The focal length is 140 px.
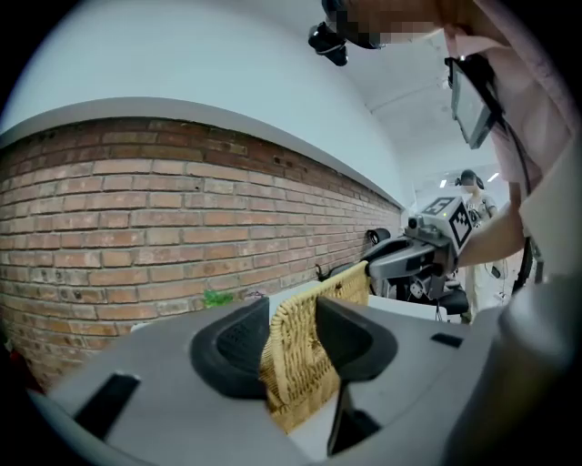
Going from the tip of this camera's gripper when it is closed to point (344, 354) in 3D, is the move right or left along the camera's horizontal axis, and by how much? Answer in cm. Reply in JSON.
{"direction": "right", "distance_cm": 2.2}

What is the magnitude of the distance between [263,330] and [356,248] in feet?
3.68

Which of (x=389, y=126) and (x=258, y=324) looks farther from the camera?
(x=389, y=126)

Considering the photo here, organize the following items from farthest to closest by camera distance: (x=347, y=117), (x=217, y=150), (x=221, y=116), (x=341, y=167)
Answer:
(x=347, y=117)
(x=341, y=167)
(x=217, y=150)
(x=221, y=116)

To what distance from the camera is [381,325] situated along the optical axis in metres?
0.05

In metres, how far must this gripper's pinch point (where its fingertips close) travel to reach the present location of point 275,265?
0.49

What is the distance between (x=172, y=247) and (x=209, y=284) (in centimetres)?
17.4

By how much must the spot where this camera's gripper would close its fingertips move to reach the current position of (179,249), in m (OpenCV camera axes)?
(-0.365, 0.003, 0.255)

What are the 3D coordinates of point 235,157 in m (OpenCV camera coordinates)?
(-0.225, -0.304, 0.493)

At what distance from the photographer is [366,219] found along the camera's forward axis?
123.4cm

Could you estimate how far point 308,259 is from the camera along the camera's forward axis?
71.4 centimetres

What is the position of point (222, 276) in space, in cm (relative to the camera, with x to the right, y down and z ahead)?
(-24.7, 15.7, 44.6)

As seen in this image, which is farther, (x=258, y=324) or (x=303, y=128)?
(x=303, y=128)

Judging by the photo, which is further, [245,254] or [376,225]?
[376,225]

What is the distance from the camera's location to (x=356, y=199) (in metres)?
1.13

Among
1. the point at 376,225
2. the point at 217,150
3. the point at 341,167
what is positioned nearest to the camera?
the point at 217,150

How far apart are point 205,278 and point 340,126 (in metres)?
1.17

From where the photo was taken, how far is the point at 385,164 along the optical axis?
151.4 cm

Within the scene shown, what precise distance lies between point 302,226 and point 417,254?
0.57m

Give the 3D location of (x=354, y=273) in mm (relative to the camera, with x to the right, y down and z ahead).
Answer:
(80, 53, 163)

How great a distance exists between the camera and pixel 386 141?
1917 mm

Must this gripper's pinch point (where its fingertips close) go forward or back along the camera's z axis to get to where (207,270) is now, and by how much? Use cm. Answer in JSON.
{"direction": "forward", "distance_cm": 30.6}

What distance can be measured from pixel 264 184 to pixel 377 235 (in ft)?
3.37

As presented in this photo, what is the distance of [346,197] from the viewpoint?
101.1 cm

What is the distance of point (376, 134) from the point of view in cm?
147.8

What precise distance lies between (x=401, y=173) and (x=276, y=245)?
3485mm

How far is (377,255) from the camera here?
0.683 ft
